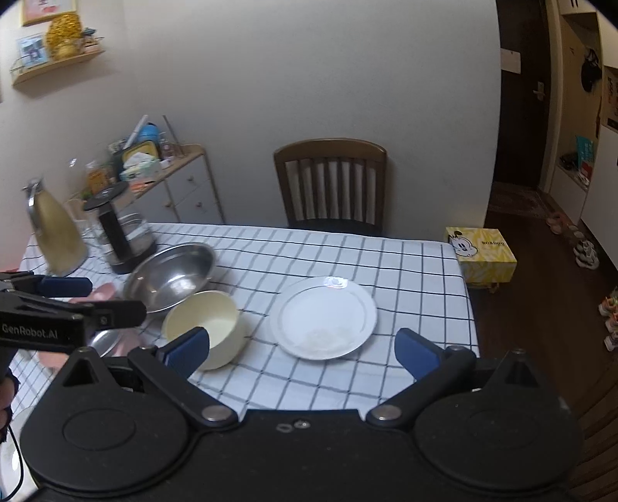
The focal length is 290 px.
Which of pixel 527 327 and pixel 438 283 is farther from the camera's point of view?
pixel 527 327

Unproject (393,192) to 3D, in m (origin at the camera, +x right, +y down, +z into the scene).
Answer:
(0.370, -0.293, 1.128)

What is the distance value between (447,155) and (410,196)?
0.241 m

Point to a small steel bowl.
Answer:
(104,341)

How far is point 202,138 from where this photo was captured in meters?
1.207

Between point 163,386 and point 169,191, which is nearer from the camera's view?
point 163,386

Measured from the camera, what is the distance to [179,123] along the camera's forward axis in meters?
1.178

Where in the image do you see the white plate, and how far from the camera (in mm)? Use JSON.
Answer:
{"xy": [322, 316], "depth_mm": 413}

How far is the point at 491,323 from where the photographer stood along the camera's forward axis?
3.743 feet

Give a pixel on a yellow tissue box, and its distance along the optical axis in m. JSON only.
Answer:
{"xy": [481, 253], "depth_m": 0.975}

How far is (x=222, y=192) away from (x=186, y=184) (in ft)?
0.803

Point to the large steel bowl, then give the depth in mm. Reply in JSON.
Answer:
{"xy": [171, 276], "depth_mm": 521}

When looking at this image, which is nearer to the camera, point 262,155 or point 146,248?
point 146,248

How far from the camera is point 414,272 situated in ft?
1.532

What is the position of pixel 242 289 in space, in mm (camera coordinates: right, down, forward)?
(-105, 45, 488)

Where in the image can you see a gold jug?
[56,228]

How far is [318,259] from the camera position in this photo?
20.64 inches

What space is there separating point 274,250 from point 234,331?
24.4 centimetres

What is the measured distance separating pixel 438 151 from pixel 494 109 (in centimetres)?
29.8

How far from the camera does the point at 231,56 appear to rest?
924 millimetres

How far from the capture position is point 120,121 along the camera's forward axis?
1059 mm

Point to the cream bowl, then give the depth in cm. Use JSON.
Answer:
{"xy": [223, 320], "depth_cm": 41.4}

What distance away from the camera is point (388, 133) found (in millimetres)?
978
